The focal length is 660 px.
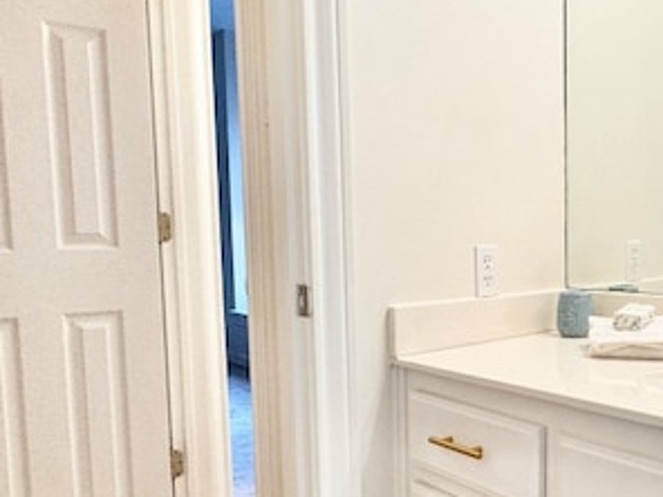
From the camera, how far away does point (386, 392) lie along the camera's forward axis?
128 centimetres

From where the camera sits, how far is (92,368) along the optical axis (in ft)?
6.61

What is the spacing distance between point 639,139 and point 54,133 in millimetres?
1528

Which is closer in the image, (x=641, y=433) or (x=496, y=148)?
(x=641, y=433)

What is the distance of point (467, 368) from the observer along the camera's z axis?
1.12 meters

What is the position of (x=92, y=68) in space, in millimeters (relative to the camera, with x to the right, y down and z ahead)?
(-622, -485, 2026)

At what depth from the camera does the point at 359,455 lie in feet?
4.09

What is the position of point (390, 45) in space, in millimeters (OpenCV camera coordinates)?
(121, -376, 1269)

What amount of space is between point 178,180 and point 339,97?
1.05 m

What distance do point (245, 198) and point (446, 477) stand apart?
0.73 m

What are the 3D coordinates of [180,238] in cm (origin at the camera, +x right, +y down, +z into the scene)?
(-43, -2, 216)

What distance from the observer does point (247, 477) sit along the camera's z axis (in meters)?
2.98

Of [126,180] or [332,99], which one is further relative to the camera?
[126,180]

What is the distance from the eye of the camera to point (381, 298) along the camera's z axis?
49.6 inches

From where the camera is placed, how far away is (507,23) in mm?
1440

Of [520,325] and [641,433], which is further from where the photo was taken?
[520,325]

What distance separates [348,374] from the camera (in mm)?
1225

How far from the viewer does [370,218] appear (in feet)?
4.08

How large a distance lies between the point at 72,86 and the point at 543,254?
1.34 m

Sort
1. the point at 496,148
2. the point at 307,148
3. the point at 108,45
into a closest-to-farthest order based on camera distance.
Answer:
1. the point at 307,148
2. the point at 496,148
3. the point at 108,45

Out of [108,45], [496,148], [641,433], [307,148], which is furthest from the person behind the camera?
[108,45]

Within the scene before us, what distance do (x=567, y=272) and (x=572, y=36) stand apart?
57 centimetres

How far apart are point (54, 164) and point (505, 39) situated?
1243mm
